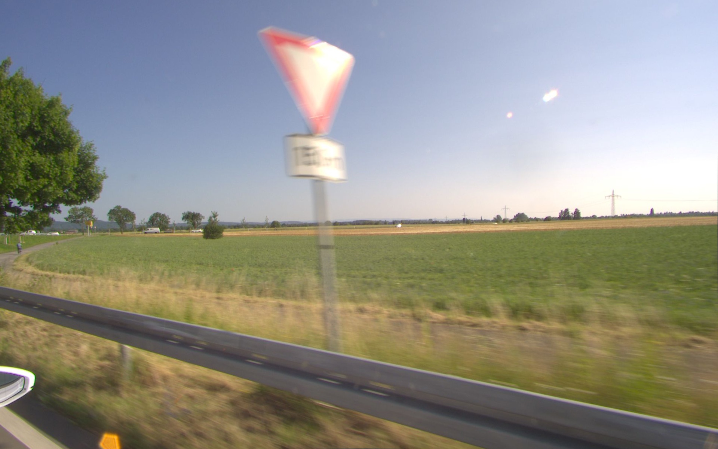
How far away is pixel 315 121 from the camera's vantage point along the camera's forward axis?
9.56 feet

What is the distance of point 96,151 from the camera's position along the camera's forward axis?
18.8m

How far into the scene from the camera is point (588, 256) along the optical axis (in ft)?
71.4

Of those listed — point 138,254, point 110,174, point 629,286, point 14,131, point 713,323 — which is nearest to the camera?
point 713,323

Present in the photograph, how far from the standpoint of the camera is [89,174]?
747 inches

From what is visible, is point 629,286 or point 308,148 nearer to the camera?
point 308,148

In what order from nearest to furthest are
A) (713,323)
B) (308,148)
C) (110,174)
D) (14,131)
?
(308,148) < (713,323) < (14,131) < (110,174)

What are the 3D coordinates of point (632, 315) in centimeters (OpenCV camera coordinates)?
(616, 183, 827)

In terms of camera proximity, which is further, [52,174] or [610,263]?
[610,263]

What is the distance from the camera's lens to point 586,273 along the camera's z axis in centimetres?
1541

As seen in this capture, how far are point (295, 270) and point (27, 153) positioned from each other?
1258 centimetres

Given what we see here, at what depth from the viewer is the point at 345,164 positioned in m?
3.13

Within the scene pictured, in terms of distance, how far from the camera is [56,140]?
16.9 m

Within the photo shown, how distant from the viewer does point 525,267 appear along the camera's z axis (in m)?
17.0

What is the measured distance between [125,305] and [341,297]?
6813 mm

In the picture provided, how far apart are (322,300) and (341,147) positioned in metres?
10.1

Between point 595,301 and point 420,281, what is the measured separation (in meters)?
6.46

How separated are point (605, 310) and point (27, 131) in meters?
22.1

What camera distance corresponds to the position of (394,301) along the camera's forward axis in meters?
11.5

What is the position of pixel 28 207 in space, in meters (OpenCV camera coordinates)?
(-15.58, -1.07, 17.27)

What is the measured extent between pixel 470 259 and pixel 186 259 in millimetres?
21615

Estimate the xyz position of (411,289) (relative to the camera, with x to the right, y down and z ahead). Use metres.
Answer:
(1.85, 1.96, 13.03)
